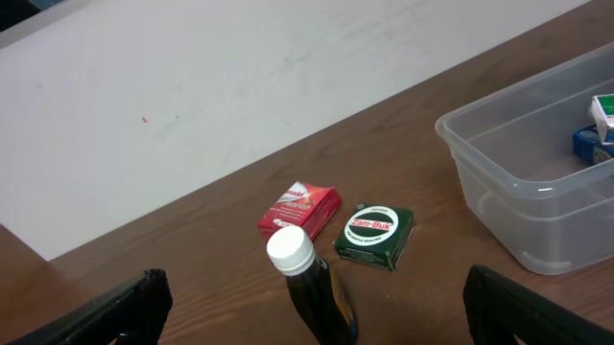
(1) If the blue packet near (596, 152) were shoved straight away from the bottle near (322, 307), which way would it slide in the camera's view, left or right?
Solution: Right.
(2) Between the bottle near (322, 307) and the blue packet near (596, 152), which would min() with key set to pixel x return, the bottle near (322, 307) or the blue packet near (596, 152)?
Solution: The bottle.
